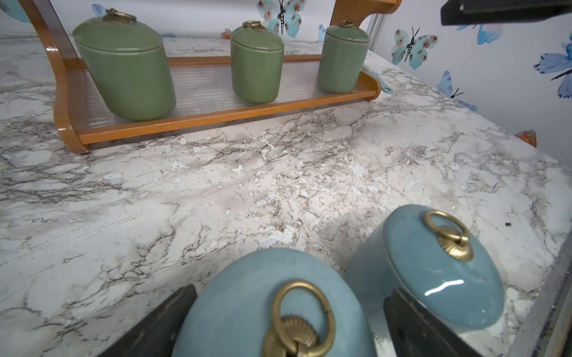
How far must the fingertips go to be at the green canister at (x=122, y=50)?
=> About 9.6 inches.
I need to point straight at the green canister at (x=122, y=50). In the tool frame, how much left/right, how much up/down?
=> 6.1 inches to the left and 4.2 inches up.
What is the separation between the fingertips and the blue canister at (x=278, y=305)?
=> About 0.9 inches.
